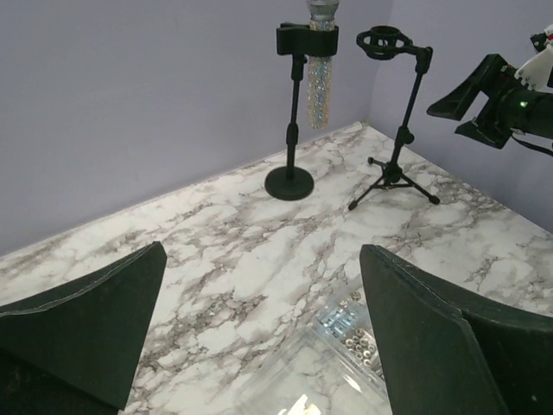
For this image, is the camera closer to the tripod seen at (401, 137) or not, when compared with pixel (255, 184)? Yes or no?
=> Yes.
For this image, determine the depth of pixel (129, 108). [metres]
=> About 0.592 m.
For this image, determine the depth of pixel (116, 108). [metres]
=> About 0.579 m.
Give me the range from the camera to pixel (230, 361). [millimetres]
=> About 474 mm.
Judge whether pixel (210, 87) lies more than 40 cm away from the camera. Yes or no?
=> Yes.
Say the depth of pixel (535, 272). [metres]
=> About 0.601 m.
